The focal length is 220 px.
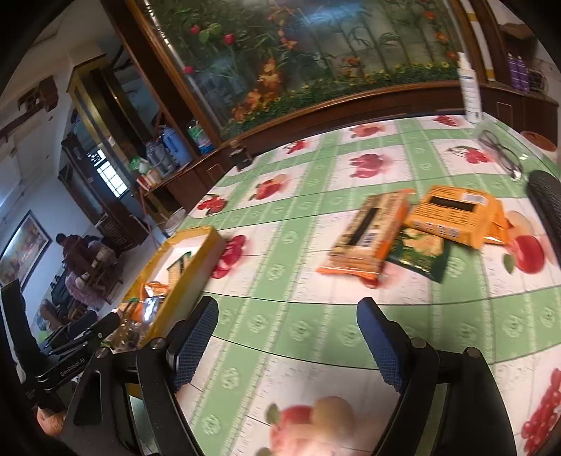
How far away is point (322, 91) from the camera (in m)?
1.01

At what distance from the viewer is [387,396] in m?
0.12

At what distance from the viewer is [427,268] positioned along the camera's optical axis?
16.6 cm

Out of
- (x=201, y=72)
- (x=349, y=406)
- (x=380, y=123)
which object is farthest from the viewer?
(x=201, y=72)

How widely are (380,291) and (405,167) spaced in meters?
0.22

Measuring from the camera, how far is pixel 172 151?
1.47 metres

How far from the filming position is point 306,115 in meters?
1.08

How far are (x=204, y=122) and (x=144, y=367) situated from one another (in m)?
1.59

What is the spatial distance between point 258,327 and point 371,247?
0.14 meters

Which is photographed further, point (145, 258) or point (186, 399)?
point (145, 258)

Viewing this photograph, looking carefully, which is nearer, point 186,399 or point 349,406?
point 349,406

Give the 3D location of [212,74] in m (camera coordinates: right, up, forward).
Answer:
(-0.486, 1.101, 1.048)

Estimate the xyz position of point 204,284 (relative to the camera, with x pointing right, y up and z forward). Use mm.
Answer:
(-122, -64, 303)

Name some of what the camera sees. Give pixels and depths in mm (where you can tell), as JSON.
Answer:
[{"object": "dark green pack", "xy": [421, 256], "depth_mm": 176}, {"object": "white spray bottle", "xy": [468, 91]}, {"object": "tray", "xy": [196, 260], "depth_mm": 290}, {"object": "orange cracker pack", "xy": [368, 239], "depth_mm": 191}, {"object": "orange box", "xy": [456, 218], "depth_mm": 158}, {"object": "green fruit-print tablecloth", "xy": [316, 210], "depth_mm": 313}]

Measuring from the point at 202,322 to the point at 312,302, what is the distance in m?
0.14

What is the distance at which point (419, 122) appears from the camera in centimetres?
38.2

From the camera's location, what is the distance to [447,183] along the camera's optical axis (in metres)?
0.23

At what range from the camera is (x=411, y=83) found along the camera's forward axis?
769 millimetres
